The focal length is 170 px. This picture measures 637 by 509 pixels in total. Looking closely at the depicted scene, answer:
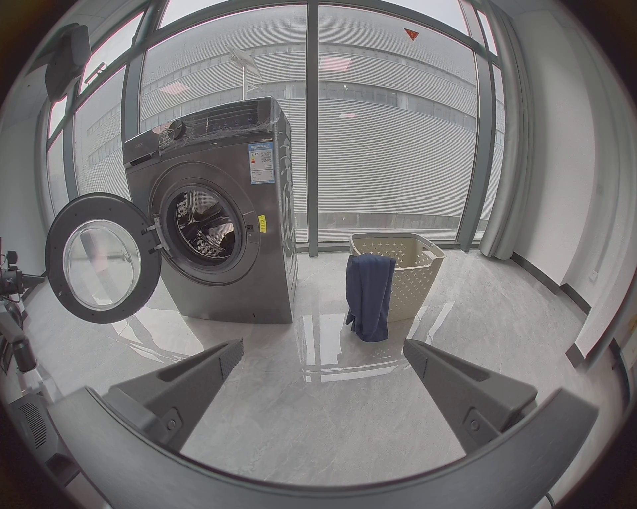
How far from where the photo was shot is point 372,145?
108.9 cm

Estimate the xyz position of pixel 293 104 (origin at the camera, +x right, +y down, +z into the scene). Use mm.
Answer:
(-167, -970, 898)

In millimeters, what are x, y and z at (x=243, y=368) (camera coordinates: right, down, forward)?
(-285, 436, 544)

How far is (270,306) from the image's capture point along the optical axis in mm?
670

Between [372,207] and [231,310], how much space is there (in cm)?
119.8

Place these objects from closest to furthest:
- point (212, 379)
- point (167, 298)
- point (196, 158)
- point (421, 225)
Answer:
point (212, 379) < point (196, 158) < point (167, 298) < point (421, 225)

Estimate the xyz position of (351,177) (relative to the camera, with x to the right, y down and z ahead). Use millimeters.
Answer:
(238, -565, 1196)

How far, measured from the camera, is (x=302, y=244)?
4.536 ft

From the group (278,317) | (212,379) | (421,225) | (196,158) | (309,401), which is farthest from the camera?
(421,225)

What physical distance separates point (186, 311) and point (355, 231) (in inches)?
50.55

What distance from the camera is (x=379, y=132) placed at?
104.2 centimetres

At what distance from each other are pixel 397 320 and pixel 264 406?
0.655 meters

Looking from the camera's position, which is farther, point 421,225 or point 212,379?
point 421,225

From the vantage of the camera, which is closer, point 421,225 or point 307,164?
point 307,164

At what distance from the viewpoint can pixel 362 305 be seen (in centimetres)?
58.2

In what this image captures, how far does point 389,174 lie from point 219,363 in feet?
4.691

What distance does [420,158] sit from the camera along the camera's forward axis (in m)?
1.134

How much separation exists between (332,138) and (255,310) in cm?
115.8

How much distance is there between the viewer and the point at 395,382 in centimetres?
49.7

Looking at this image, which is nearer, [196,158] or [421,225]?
[196,158]

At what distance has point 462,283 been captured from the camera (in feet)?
3.184

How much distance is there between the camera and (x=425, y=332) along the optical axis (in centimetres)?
67.6

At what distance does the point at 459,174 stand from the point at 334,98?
122.2cm
